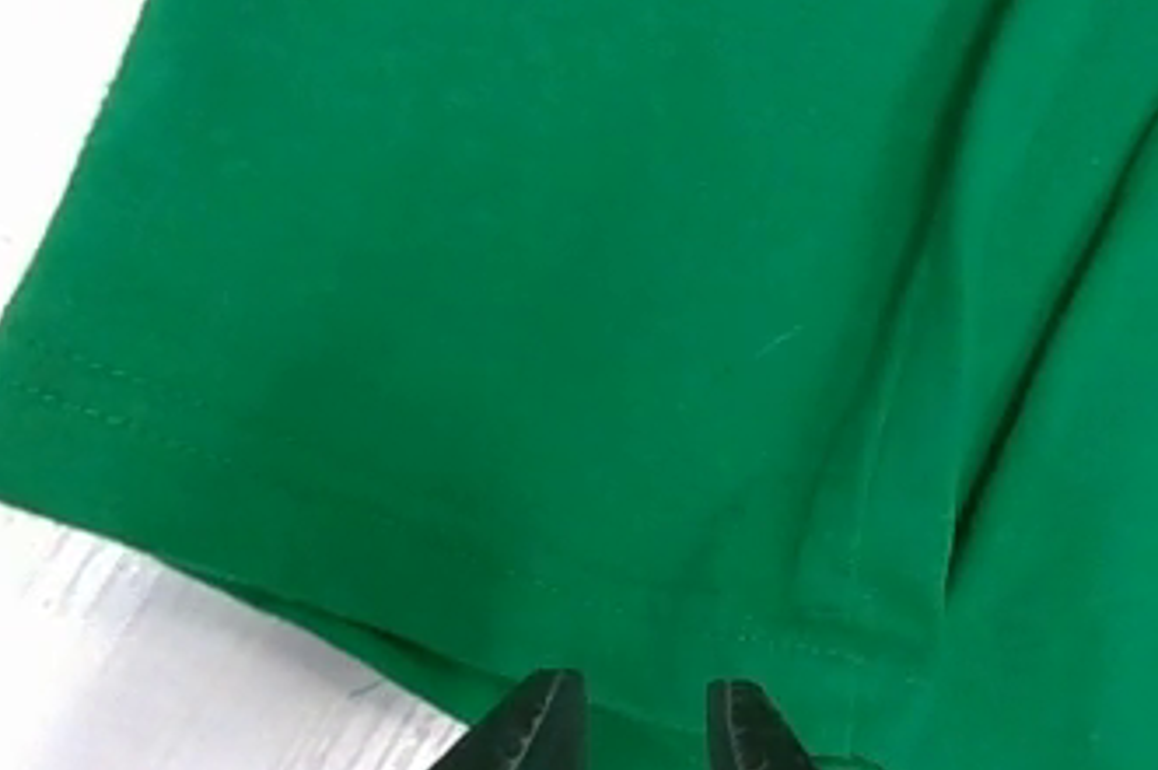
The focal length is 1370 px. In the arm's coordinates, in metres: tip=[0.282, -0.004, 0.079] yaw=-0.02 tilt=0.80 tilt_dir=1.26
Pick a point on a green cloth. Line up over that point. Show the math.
Green cloth: pixel (886, 204)
Spot straight below the gripper: (552, 618)
Gap right in the picture ≈ 0.052 m
Gap up in the picture ≈ 0.062 m
Picture right, in the arm's axes = (cos(yaw), sin(yaw)) = (cos(-0.02), sin(-0.02)) = (1.000, -0.020)
Picture up, in the arm's axes = (-sin(yaw), cos(yaw)) = (0.020, 1.000)
Move = gap right * picture right + gap up * picture up = 0.052 * (1.000, -0.020) + 0.062 * (0.020, 1.000) = (0.053, 0.061) m
New position = tip + move = (0.282, -0.004) + (0.053, 0.061) = (0.335, 0.057) m
Distance to move = sqrt(0.053^2 + 0.061^2) = 0.081 m
Lined up to begin with (within 0.02 m)? 0.081 >= 0.02, so no
